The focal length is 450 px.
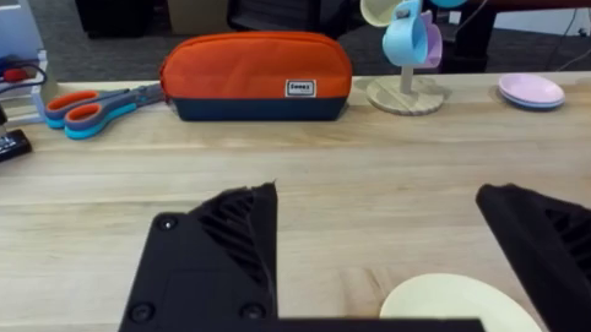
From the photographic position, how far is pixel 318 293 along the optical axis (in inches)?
14.05

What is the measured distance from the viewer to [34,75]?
578mm

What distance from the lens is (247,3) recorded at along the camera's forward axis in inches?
70.17

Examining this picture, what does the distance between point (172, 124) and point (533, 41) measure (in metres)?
2.831

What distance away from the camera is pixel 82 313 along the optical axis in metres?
0.339

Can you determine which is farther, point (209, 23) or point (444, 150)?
point (209, 23)

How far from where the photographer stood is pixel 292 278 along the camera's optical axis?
36.7 cm

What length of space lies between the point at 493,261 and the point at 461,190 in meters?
0.093

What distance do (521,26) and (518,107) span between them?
2715 mm

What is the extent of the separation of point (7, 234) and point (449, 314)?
1.279 feet

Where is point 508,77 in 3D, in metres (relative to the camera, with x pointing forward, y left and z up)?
(0.641, -0.299, 0.124)

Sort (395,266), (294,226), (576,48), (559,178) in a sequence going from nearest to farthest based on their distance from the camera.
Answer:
(395,266), (294,226), (559,178), (576,48)

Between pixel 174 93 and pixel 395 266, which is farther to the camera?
pixel 174 93

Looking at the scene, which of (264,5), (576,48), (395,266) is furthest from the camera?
(576,48)

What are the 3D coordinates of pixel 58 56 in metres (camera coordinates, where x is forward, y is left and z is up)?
(2.841, 1.546, 0.711)

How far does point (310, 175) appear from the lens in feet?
1.563

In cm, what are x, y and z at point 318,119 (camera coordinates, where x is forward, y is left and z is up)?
(56.7, -2.8, 5.9)

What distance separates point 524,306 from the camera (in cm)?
35.1

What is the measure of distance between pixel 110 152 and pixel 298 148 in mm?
217

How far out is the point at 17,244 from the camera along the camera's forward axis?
394mm

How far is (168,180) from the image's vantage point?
469 mm

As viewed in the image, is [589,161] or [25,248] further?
[589,161]

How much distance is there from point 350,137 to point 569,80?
14.35 inches
